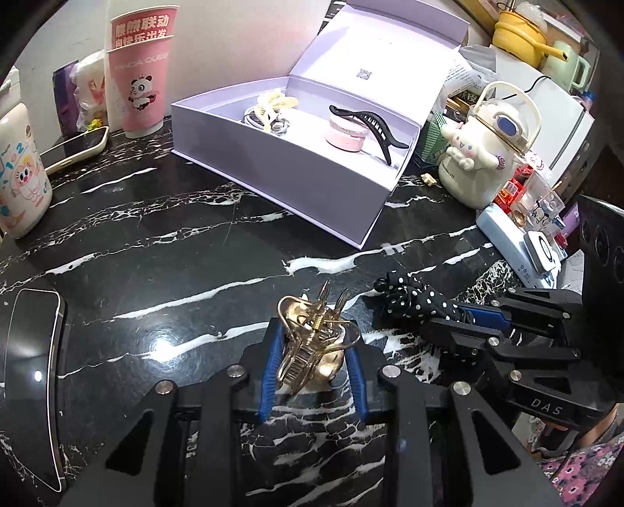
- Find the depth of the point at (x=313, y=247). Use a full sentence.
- The point at (x=313, y=247) lies at roughly 0.175 m from the camera.
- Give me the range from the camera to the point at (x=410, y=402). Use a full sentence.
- The distance between the camera and the point at (x=410, y=402) comes out to 0.061 m.
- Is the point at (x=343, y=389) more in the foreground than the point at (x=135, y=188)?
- Yes
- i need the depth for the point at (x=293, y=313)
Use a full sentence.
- In camera coordinates, the point at (x=293, y=313) has a depth of 0.119 m.
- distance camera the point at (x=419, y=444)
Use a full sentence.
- Measured from the camera, the point at (x=419, y=444) is 0.045 m away.
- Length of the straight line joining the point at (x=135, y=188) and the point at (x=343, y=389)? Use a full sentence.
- The distance of the point at (x=135, y=188) from the point at (x=343, y=389) is about 0.235 m.
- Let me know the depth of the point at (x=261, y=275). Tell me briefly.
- The point at (x=261, y=275) is at a depth of 0.152 m.
